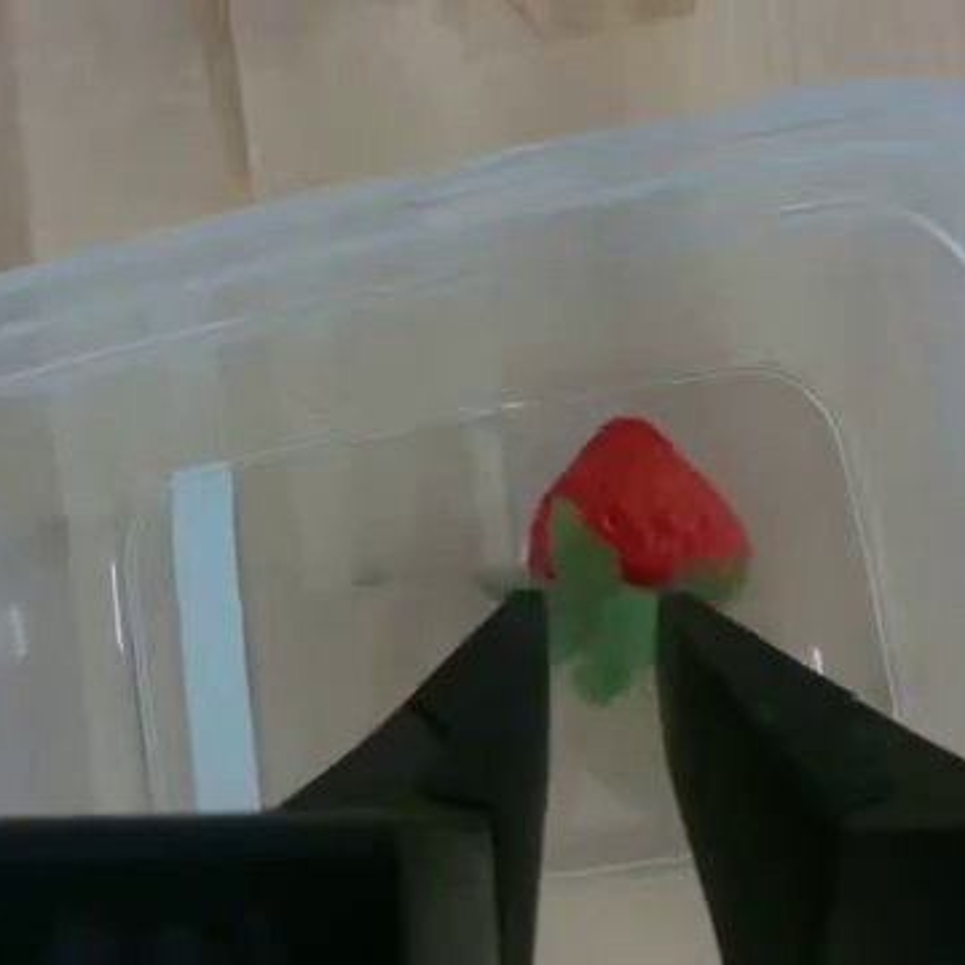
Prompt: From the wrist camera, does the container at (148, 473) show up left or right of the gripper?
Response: Confirmed: left.

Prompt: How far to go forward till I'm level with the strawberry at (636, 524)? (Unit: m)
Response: 0.016 m ahead.

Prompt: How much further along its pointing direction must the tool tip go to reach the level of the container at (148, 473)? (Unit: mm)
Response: About 59 mm, forward only.

